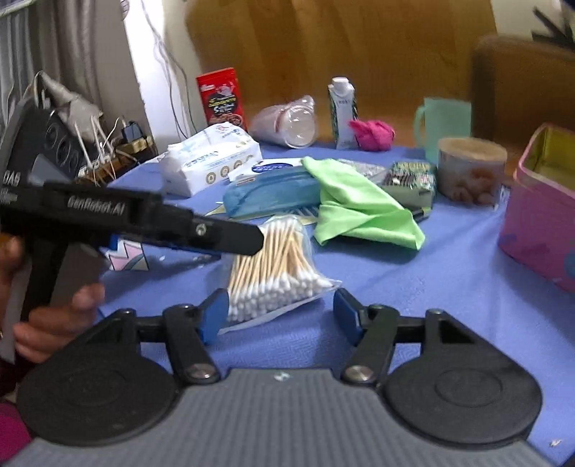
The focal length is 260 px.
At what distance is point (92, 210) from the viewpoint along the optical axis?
0.096 meters

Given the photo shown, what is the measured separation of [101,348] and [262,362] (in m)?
0.097

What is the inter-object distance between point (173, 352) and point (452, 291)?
163mm

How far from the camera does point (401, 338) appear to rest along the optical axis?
0.276 feet

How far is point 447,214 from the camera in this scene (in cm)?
21.7

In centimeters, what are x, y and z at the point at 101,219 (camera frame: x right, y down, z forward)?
(-7.6, -0.5, 9.6)

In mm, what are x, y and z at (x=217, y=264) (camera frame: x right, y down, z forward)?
(-52, 29, 223)

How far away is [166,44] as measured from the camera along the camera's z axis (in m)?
0.671

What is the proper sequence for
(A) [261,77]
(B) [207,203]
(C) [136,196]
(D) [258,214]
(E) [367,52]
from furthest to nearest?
1. (A) [261,77]
2. (E) [367,52]
3. (B) [207,203]
4. (D) [258,214]
5. (C) [136,196]

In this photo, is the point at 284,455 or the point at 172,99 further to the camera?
the point at 172,99

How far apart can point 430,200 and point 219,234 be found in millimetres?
199

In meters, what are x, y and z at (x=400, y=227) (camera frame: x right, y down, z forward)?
(0.092, -0.002, 0.189)

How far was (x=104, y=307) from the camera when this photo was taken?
0.636 ft

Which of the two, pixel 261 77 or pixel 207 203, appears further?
pixel 261 77

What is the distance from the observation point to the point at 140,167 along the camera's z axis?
1.900ft

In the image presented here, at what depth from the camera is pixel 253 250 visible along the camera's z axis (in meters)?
0.150

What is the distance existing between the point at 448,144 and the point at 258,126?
39.2 cm

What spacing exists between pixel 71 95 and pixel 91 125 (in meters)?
0.150

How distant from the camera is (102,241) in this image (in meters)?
0.139

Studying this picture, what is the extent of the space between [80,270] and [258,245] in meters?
0.116

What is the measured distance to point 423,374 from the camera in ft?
0.168

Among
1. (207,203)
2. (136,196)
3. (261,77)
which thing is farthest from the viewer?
(261,77)

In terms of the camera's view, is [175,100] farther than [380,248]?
Yes
